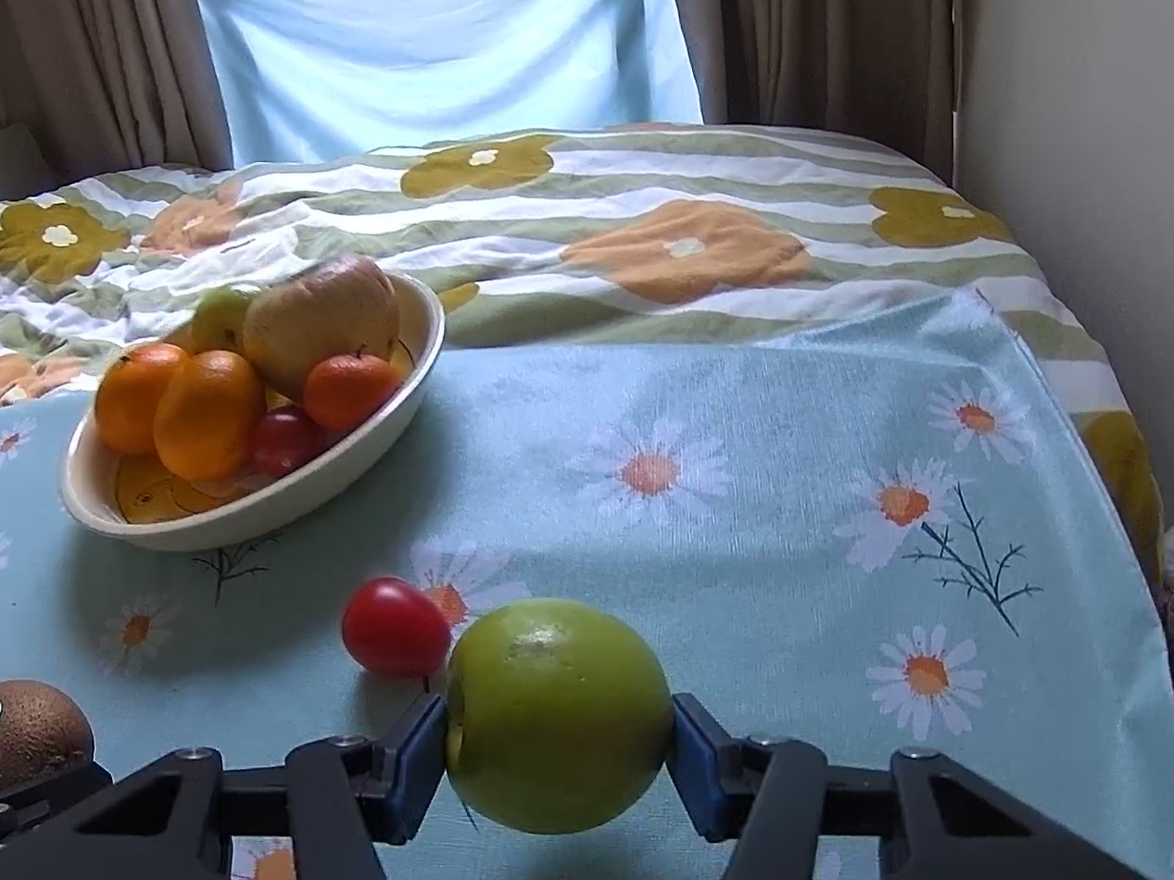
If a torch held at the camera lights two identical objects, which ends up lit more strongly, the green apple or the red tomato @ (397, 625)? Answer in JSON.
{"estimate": "the green apple"}
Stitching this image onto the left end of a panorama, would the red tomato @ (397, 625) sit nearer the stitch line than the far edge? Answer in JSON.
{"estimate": "no"}
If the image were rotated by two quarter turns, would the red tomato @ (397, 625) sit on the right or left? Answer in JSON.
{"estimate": "right"}
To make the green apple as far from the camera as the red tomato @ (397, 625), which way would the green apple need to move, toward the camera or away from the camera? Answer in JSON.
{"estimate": "away from the camera"}
